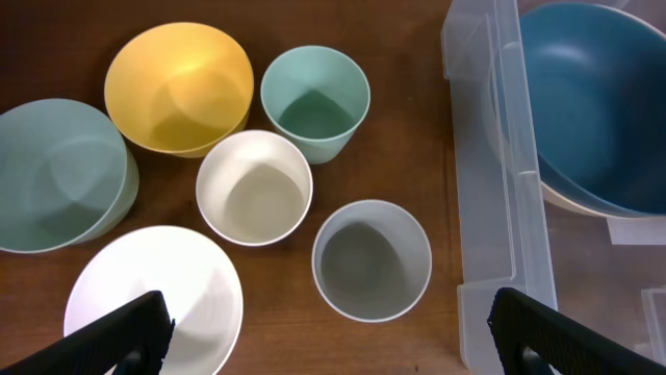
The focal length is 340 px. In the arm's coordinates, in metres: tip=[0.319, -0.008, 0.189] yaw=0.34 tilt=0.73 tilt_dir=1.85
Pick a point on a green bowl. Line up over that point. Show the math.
Green bowl: at (57, 171)
Going straight down, the gripper lands at: (321, 295)
Gap right in the image: about -0.234 m
Gap up in the image: about 0.099 m
Image right, in the arm's axes = (cos(yaw), sin(yaw)) = (cos(0.34), sin(0.34)) = (0.943, 0.333)
Image up, in the arm's axes = (-sin(yaw), cos(yaw)) = (-0.333, 0.943)
Move = gap right * image right + gap up * image up = -0.234 * (0.943, 0.333) + 0.099 * (-0.333, 0.943) = (-0.254, 0.015) m
Target = tip + move = (0.319, -0.008) + (-0.254, 0.015) = (0.065, 0.007) m
Length of the move = sqrt((-0.254)^2 + 0.015^2) = 0.254 m
Already lined up (within 0.02 m)? 0.254 >= 0.02, so no
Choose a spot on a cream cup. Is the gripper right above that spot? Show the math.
Cream cup: at (255, 188)
Going straight down, the gripper lands at: (321, 295)
Gap right in the image: about -0.059 m
Gap up in the image: about 0.088 m
Image right, in the arm's axes = (cos(yaw), sin(yaw)) = (cos(0.34), sin(0.34)) = (0.943, 0.333)
Image up, in the arm's axes = (-sin(yaw), cos(yaw)) = (-0.333, 0.943)
Move = gap right * image right + gap up * image up = -0.059 * (0.943, 0.333) + 0.088 * (-0.333, 0.943) = (-0.085, 0.063) m
Target = tip + move = (0.319, -0.008) + (-0.085, 0.063) = (0.234, 0.055) m
Length of the move = sqrt((-0.085)^2 + 0.063^2) = 0.106 m
Lined up (within 0.02 m)? 0.106 >= 0.02, so no
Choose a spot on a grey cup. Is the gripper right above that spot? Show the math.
Grey cup: at (372, 259)
Going straight down, the gripper lands at: (321, 295)
Gap right in the image: about 0.044 m
Gap up in the image: about 0.027 m
Image right, in the arm's axes = (cos(yaw), sin(yaw)) = (cos(0.34), sin(0.34)) = (0.943, 0.333)
Image up, in the arm's axes = (-sin(yaw), cos(yaw)) = (-0.333, 0.943)
Move = gap right * image right + gap up * image up = 0.044 * (0.943, 0.333) + 0.027 * (-0.333, 0.943) = (0.033, 0.040) m
Target = tip + move = (0.319, -0.008) + (0.033, 0.040) = (0.352, 0.032) m
Length of the move = sqrt(0.033^2 + 0.040^2) = 0.052 m
Lined up (within 0.02 m)? 0.052 >= 0.02, so no
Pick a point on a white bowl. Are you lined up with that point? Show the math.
White bowl: at (156, 265)
Going straight down, the gripper lands at: (321, 295)
Gap right in the image: about -0.132 m
Gap up in the image: about 0.019 m
Image right, in the arm's axes = (cos(yaw), sin(yaw)) = (cos(0.34), sin(0.34)) = (0.943, 0.333)
Image up, in the arm's axes = (-sin(yaw), cos(yaw)) = (-0.333, 0.943)
Move = gap right * image right + gap up * image up = -0.132 * (0.943, 0.333) + 0.019 * (-0.333, 0.943) = (-0.131, -0.026) m
Target = tip + move = (0.319, -0.008) + (-0.131, -0.026) = (0.188, -0.034) m
Length of the move = sqrt((-0.131)^2 + (-0.026)^2) = 0.134 m
Lined up (within 0.02 m)? 0.134 >= 0.02, so no
